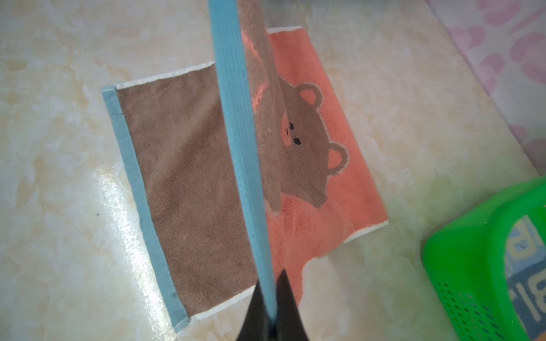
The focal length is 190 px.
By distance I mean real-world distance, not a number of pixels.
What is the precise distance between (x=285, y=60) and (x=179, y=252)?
0.255 metres

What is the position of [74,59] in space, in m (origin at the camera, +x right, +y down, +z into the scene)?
(-0.226, -0.119, 0.219)

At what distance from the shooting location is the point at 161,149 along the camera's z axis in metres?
0.215

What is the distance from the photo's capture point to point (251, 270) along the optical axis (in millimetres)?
205

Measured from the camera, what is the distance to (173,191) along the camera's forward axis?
208mm

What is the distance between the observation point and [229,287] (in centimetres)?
19.9

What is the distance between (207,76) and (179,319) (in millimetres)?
253

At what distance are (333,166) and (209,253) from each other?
0.569 ft

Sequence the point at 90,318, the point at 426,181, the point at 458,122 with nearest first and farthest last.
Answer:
1. the point at 90,318
2. the point at 426,181
3. the point at 458,122

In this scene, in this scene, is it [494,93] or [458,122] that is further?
[494,93]

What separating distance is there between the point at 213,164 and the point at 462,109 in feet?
1.259

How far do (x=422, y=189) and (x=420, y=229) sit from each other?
5.1 centimetres

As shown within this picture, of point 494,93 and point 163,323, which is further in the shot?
point 494,93

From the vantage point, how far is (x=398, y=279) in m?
0.229

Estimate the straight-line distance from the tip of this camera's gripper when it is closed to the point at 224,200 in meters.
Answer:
0.133

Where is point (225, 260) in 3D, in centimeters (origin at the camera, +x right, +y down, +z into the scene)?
(-4.9, 8.9, 20.3)

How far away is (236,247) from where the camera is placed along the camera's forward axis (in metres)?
0.207

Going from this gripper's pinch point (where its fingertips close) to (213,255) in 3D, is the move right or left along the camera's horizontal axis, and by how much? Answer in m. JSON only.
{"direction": "left", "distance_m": 0.060}

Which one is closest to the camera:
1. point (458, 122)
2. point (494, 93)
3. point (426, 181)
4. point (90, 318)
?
point (90, 318)

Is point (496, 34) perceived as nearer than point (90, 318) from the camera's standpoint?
No

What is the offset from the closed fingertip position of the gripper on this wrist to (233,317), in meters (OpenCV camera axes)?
(-0.038, 0.089, 0.100)

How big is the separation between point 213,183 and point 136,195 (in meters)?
0.079

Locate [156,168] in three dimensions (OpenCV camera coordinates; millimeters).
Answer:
(-126, -2, 210)

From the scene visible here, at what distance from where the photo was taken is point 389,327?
21.6 cm

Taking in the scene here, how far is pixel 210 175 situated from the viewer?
218 millimetres

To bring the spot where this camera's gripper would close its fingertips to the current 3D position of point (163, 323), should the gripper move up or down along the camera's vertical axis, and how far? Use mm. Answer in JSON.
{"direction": "down", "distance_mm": 88}

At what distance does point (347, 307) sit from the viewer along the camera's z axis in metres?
0.214
